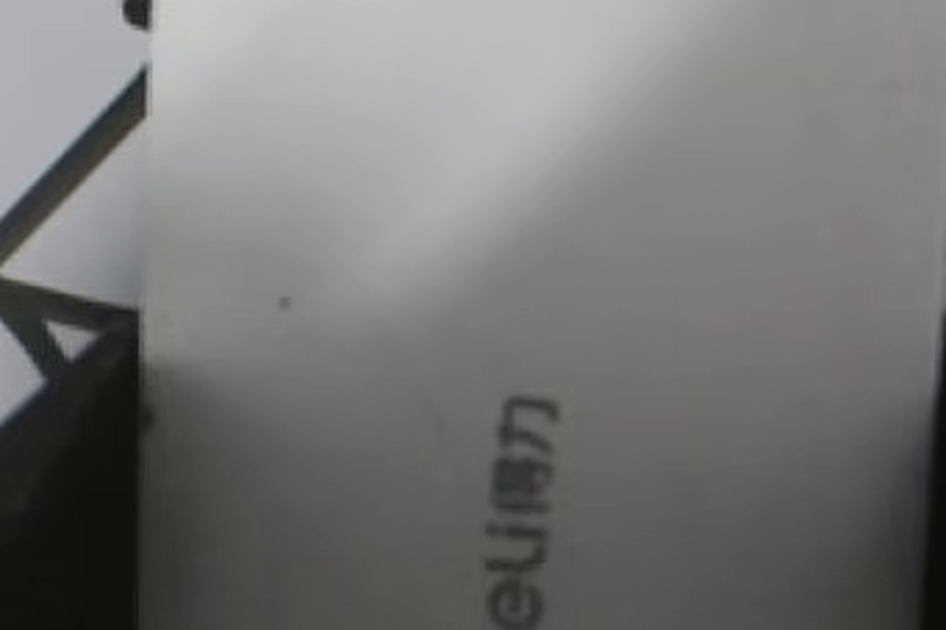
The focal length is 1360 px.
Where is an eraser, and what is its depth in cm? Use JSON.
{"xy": [545, 248], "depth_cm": 10.0}
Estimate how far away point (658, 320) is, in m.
0.10
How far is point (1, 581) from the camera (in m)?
0.08
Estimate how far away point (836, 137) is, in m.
0.10
